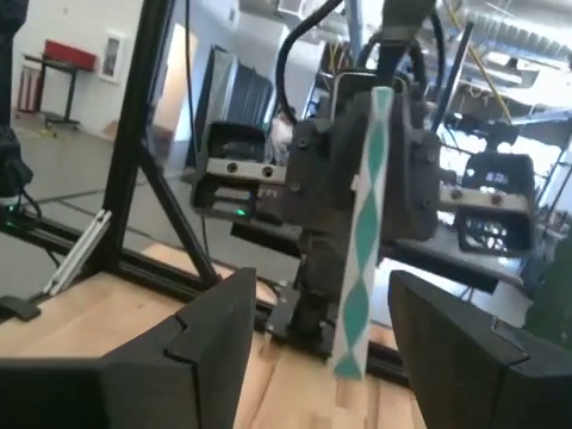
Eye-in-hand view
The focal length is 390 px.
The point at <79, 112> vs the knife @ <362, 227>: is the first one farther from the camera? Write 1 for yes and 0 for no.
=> 1
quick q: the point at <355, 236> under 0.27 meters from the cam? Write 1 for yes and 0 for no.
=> 1
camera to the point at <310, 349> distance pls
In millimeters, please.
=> About 611 millimeters
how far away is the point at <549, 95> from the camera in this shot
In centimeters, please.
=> About 387 centimeters
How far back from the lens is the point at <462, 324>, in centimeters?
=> About 7 centimeters
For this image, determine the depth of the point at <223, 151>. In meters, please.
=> About 0.24 meters
